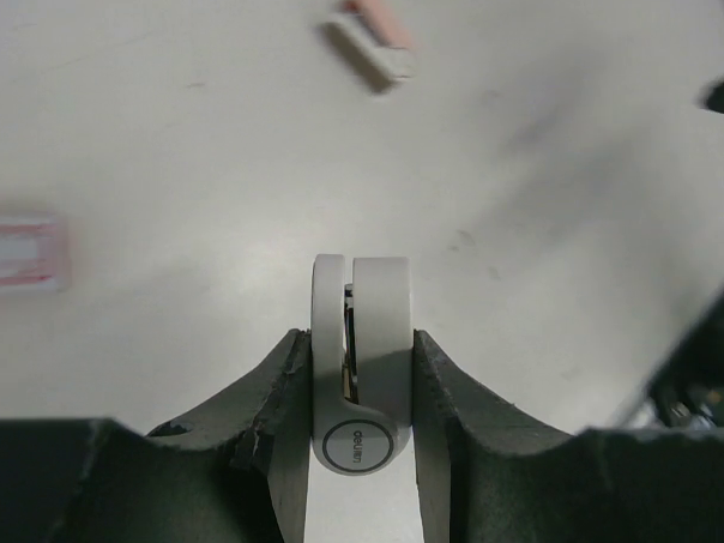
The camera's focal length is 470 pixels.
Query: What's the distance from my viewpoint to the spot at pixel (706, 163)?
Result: 53 cm
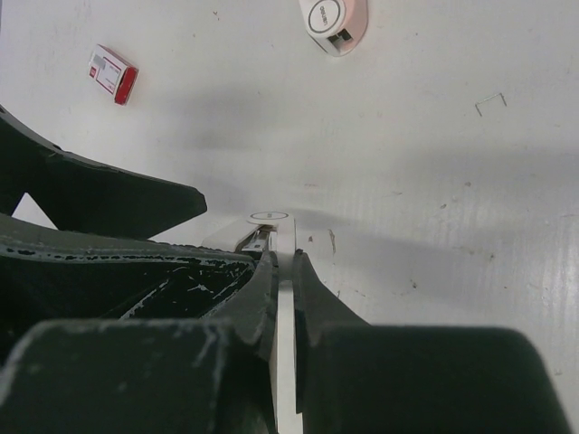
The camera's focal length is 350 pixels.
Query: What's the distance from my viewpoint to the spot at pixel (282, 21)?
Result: 25 cm
